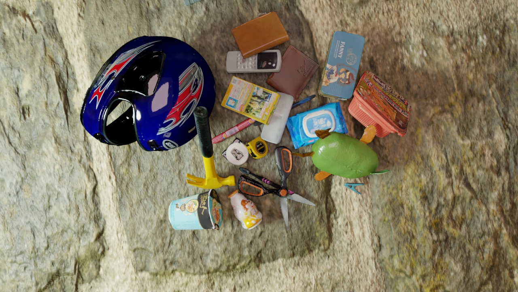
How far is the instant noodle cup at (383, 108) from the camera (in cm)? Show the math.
Edge pixels: (354, 89), (406, 130)
Physical span: about 17.0 cm
Apparent span = sqrt((406 - 354)^2 + (130 - 89)^2) = 66 px
Focal length: about 370 px
Depth = focal length * physical span / apparent span = 370 * 17.0 / 66 = 95.3 cm
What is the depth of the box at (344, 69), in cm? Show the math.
Edge pixels: (348, 32), (334, 98)
Physical span: about 17.8 cm
Apparent span = sqrt((348 - 334)^2 + (98 - 32)^2) = 67 px
Depth = focal length * physical span / apparent span = 370 * 17.8 / 67 = 98.3 cm
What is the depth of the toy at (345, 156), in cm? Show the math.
Edge pixels: (292, 153), (387, 171)
Physical span: about 25.2 cm
Apparent span = sqrt((387 - 292)^2 + (171 - 153)^2) = 97 px
Depth = focal length * physical span / apparent span = 370 * 25.2 / 97 = 96.1 cm
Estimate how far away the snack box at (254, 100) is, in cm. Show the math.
Edge pixels: (227, 89), (274, 109)
Physical span: about 13.8 cm
Apparent span = sqrt((274 - 227)^2 + (109 - 89)^2) = 51 px
Depth = focal length * physical span / apparent span = 370 * 13.8 / 51 = 100.1 cm
